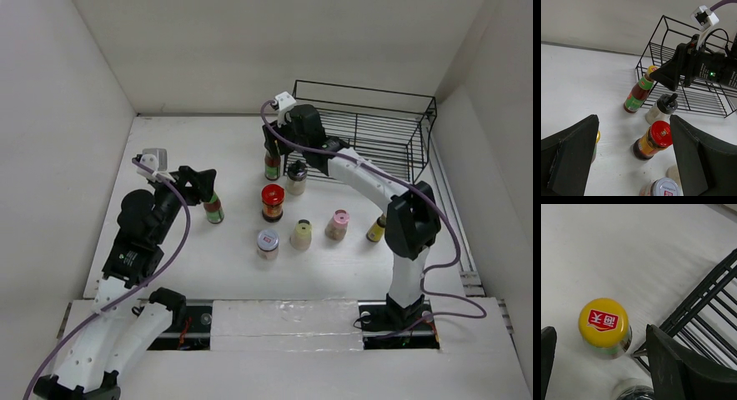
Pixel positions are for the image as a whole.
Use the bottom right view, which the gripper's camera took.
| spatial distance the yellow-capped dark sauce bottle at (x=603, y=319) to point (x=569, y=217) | 0.28 meters. |
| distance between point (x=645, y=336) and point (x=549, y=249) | 0.20 meters. |
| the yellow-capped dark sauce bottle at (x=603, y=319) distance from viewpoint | 0.15 meters. |
